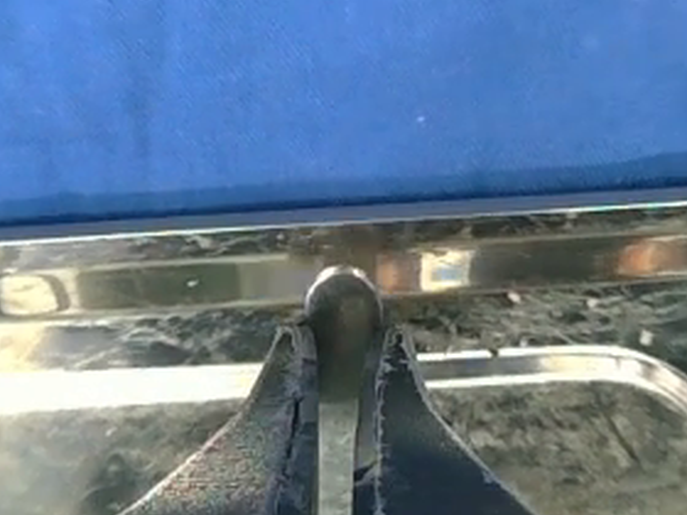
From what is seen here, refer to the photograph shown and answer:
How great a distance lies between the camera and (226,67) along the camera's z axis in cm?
13.5

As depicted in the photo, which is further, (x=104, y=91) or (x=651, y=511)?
(x=651, y=511)

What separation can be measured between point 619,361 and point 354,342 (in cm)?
4.7

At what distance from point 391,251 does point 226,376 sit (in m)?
0.04

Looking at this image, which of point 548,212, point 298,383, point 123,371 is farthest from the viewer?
point 123,371

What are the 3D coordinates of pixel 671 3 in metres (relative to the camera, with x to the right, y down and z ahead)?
(0.045, -0.035, 0.126)

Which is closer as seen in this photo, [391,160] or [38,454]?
[391,160]

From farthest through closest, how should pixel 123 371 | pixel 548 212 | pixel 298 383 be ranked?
pixel 123 371 → pixel 548 212 → pixel 298 383

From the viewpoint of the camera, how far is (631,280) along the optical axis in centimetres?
15.0

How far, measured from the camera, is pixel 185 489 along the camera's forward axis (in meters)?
0.09

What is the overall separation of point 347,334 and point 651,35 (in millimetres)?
63

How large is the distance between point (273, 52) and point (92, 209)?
39 mm

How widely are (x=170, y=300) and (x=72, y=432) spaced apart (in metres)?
0.04

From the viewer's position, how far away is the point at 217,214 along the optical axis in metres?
0.15

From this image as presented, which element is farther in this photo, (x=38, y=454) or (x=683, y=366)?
(x=38, y=454)

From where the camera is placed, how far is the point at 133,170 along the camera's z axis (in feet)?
0.48

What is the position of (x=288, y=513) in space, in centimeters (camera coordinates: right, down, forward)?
(-0.5, 2.1, 8.3)

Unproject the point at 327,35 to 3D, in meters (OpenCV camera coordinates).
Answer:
(-0.002, -0.031, 0.132)

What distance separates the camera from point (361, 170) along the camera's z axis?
0.467ft

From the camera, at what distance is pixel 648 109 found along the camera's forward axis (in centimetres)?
13.4

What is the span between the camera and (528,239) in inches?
5.70

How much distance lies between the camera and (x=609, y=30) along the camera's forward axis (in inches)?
5.05

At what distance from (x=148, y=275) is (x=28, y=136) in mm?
28
